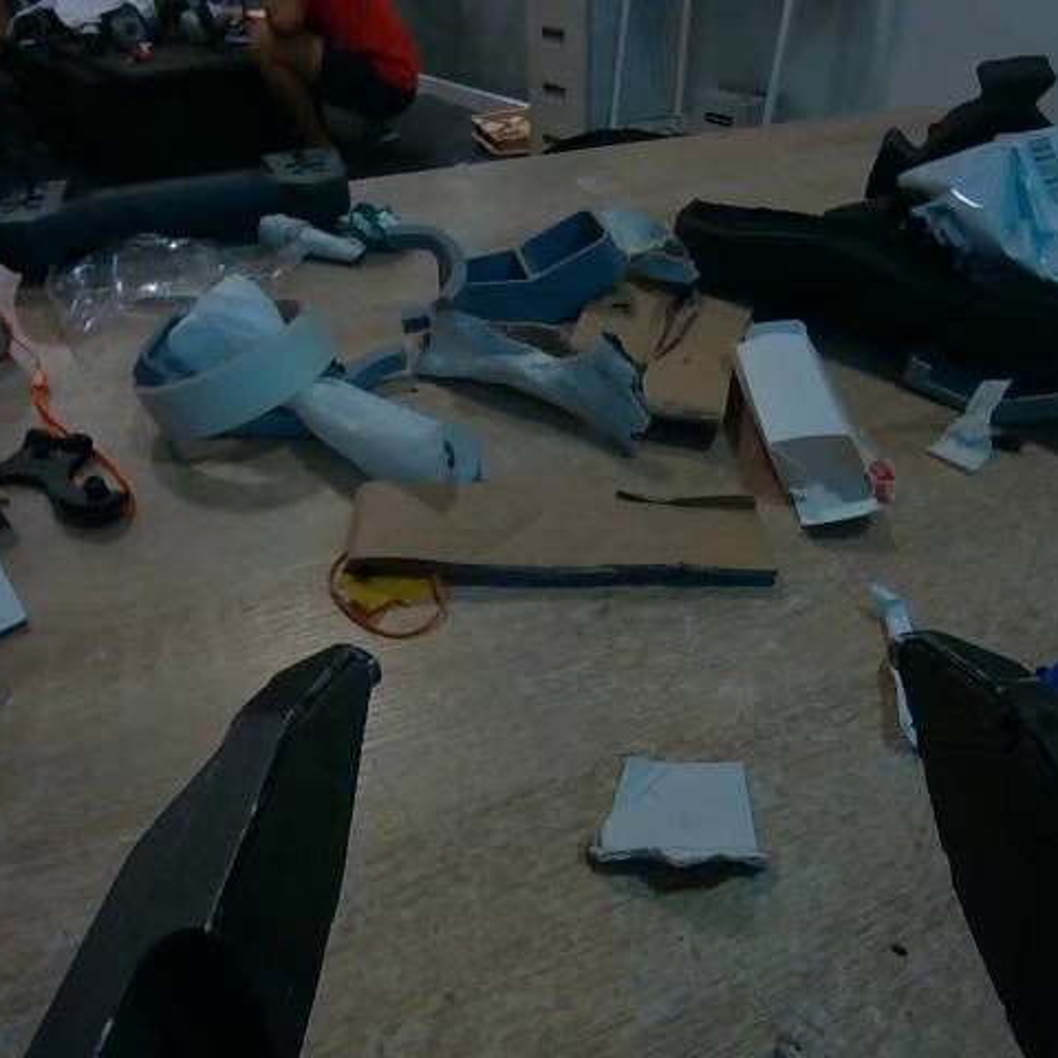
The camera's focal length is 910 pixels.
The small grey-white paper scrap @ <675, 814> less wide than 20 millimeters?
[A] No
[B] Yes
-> [A]
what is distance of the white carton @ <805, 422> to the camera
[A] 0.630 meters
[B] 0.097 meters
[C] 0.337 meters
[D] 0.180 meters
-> [C]
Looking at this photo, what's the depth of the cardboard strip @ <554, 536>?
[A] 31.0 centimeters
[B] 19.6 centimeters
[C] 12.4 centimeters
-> [A]
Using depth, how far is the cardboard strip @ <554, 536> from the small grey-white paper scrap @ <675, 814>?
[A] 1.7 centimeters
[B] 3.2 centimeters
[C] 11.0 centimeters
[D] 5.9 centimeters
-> [C]
